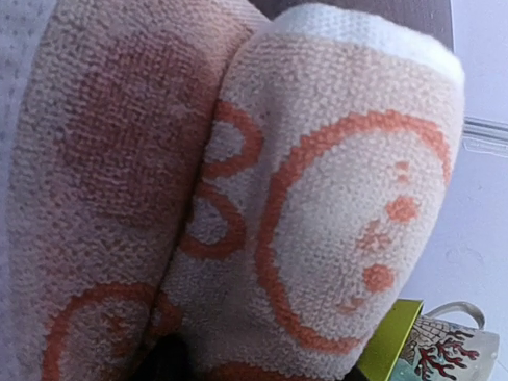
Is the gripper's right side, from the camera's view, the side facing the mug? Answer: Yes.
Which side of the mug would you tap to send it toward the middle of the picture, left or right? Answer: Right.
